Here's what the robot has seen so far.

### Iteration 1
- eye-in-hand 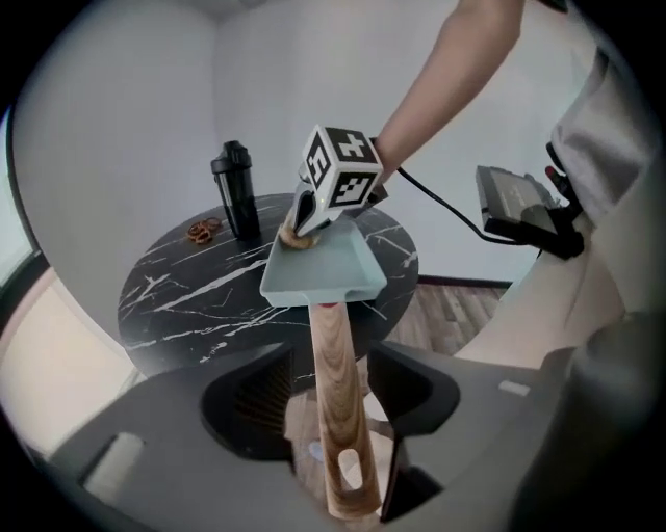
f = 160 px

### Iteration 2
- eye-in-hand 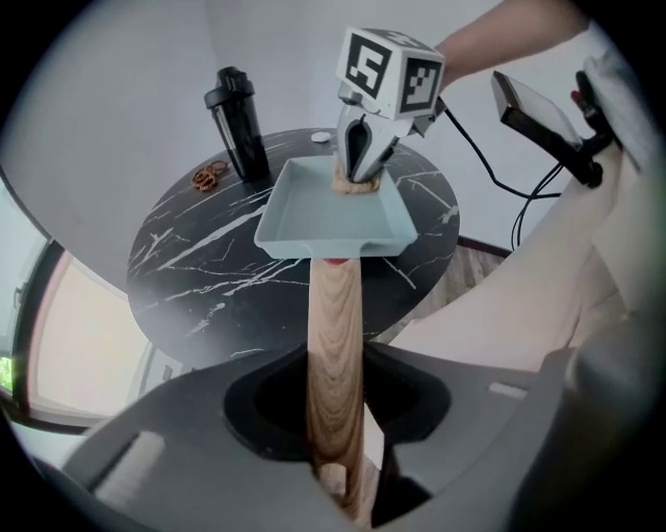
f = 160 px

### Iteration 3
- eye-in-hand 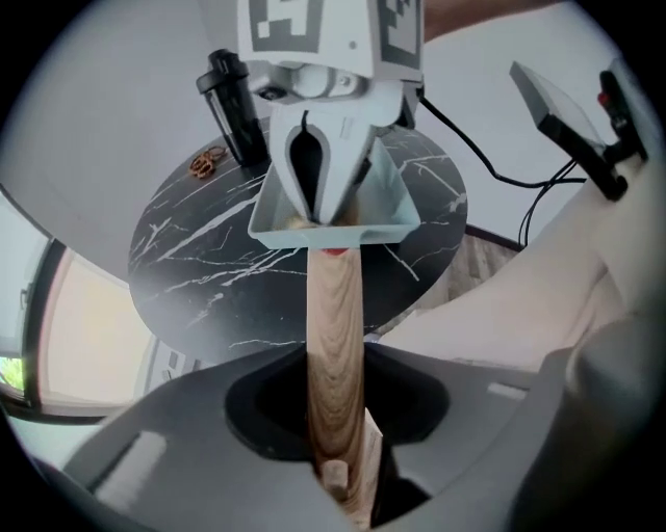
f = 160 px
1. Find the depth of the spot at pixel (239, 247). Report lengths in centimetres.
Around 17.4 cm.
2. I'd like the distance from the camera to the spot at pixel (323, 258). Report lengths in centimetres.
12.0 cm or so.
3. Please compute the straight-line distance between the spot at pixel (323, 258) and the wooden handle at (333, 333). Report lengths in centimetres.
Roughly 5.6 cm.
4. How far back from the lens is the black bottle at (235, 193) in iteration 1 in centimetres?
28.7 cm.
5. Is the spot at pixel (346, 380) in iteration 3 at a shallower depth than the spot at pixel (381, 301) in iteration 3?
yep
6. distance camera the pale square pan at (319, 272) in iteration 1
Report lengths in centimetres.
It's roughly 25.8 cm from the lens.
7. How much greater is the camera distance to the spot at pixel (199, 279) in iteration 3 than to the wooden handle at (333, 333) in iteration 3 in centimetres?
I'd say 6.8 cm.
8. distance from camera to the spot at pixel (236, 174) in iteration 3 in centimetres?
It's about 25.3 cm away.
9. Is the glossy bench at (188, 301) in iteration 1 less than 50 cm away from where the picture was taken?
yep
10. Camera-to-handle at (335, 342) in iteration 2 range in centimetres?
I'd estimate 8.8 cm.
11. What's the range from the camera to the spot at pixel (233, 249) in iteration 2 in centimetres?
Depth: 18.8 cm.
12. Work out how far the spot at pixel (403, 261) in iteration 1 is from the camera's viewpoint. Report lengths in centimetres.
About 29.3 cm.
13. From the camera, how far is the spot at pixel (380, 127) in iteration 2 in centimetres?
Somewhere near 14.6 cm.
